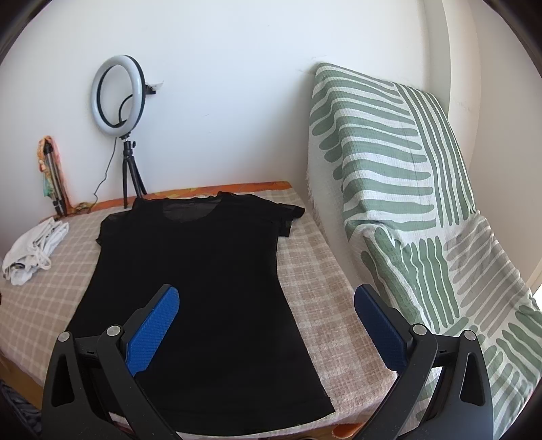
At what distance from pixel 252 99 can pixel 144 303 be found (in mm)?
554

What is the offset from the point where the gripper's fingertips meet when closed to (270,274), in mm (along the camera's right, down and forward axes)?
(4, 45, 207)

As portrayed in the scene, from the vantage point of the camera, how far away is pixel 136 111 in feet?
1.272

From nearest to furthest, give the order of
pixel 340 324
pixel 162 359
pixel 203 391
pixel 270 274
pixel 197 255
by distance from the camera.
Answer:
pixel 203 391 < pixel 162 359 < pixel 340 324 < pixel 270 274 < pixel 197 255

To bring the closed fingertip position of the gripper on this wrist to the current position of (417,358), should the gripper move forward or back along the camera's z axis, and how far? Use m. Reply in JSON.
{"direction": "back", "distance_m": 0.084}

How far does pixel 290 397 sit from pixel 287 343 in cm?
7.4

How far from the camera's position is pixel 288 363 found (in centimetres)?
21.5

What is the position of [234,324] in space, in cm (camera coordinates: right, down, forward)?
(-4.6, 13.6, 26.1)

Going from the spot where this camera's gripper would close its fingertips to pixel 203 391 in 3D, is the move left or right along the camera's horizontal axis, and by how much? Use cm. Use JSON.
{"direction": "left", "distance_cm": 7.7}

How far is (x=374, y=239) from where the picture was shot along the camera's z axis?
359 mm

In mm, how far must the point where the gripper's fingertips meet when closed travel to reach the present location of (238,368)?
164

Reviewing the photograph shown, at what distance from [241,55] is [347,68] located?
30.9 cm

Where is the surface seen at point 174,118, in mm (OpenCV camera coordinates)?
(-270, -306, 503)

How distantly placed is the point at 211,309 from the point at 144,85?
51.4 cm

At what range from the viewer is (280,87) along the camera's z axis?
1.624 ft

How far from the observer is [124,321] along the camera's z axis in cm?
24.2

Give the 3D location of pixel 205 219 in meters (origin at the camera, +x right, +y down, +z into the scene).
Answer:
(-0.142, -0.011, 0.461)

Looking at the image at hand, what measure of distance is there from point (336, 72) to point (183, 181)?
22.29 inches

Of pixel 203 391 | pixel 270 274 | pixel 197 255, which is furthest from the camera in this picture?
pixel 197 255

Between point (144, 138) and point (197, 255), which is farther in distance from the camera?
point (144, 138)

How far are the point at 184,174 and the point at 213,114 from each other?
21.0 centimetres

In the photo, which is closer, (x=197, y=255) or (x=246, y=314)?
(x=246, y=314)

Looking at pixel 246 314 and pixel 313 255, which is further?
pixel 313 255

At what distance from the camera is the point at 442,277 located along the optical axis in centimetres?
38.7

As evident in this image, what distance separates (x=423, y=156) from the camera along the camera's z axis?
1.443 ft

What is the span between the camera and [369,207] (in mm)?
380

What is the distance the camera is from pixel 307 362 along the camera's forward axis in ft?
0.709
